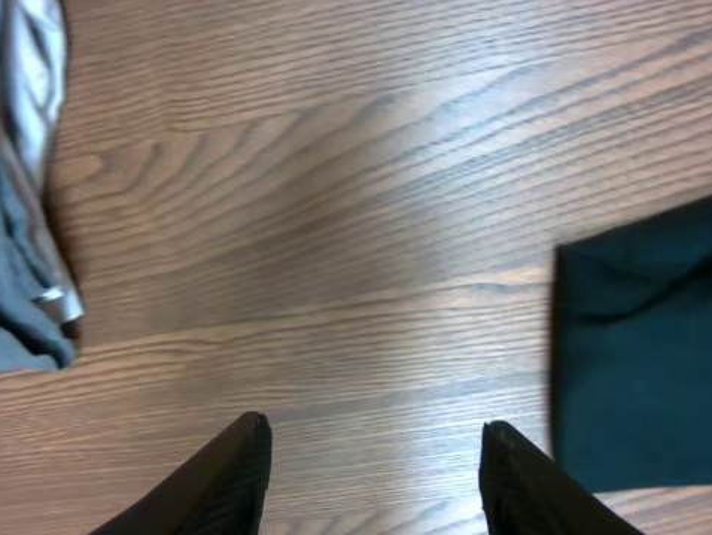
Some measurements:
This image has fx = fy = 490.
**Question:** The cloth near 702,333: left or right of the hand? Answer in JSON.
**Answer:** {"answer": "right"}

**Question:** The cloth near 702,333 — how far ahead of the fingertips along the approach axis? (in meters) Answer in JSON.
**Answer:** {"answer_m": 0.177}

